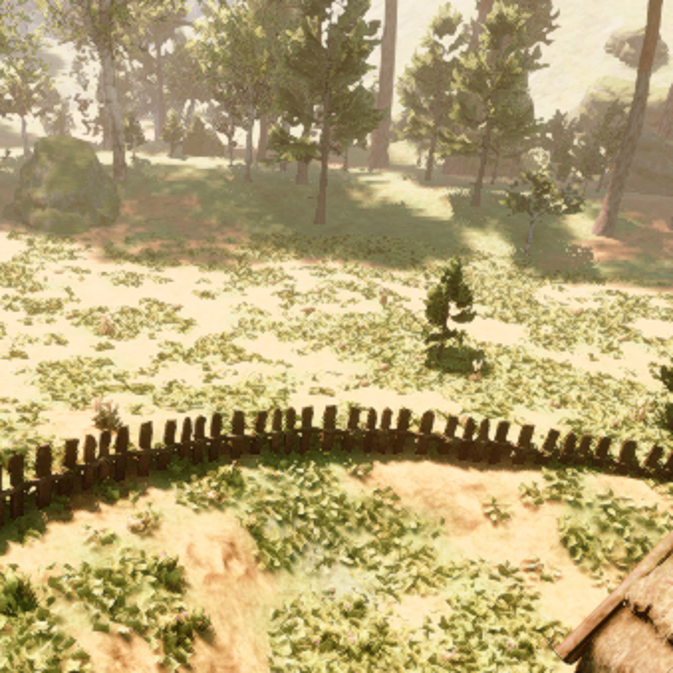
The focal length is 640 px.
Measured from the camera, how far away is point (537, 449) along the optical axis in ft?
57.4

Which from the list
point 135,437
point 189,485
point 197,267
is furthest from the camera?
point 197,267

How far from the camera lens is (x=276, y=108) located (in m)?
38.9

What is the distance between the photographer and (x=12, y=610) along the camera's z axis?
9.02m

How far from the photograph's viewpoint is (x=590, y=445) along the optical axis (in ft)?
59.3

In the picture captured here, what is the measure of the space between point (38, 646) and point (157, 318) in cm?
1754

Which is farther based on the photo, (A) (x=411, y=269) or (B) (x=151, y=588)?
(A) (x=411, y=269)

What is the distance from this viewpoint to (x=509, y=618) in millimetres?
13033

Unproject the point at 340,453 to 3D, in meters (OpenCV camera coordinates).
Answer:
(0.05, 3.05, 16.22)

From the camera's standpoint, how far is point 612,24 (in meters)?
80.6

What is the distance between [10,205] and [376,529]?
3577 centimetres

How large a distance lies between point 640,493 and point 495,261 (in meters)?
23.5

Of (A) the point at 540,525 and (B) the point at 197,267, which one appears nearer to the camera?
(A) the point at 540,525

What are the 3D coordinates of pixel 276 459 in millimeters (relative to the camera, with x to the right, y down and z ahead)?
(-1542, 3129, 15689)

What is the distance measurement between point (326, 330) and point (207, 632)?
631 inches

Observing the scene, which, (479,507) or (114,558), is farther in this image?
(479,507)

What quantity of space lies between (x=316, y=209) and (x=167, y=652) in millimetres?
33838

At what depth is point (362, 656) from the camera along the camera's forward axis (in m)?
11.5

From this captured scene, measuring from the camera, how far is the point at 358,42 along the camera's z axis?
36.7 metres

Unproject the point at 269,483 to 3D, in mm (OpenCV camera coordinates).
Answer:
(-1654, 3547, 14853)

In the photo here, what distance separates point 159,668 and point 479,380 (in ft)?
48.6

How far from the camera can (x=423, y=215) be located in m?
43.6

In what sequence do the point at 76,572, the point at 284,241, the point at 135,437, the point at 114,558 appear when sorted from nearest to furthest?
the point at 76,572
the point at 114,558
the point at 135,437
the point at 284,241
